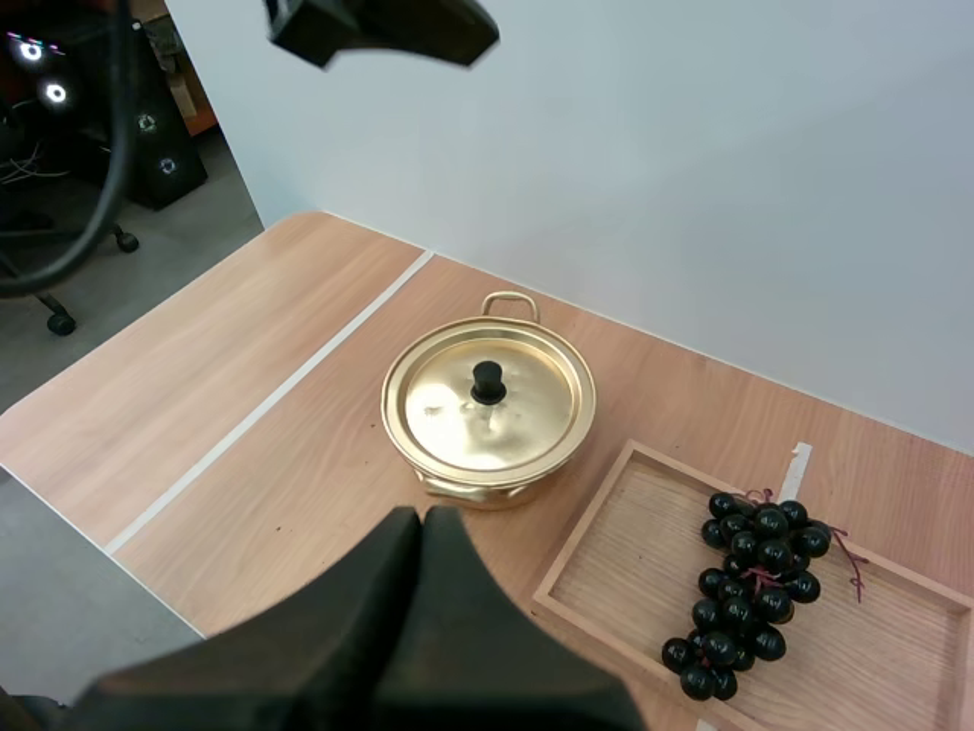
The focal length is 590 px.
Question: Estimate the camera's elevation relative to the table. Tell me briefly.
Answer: It's 0.434 meters up.

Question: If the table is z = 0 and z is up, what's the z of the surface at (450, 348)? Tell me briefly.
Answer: It's 0.070 meters up.

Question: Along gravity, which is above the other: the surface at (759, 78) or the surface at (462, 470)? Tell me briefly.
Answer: The surface at (759, 78) is higher.

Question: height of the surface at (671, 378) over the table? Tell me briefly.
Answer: Its height is 0.000 meters.

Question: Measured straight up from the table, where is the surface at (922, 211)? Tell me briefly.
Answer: Its height is 0.201 meters.

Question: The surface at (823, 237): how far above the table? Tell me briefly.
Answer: It's 0.161 meters up.

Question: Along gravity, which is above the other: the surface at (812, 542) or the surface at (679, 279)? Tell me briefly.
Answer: It's the surface at (679, 279).

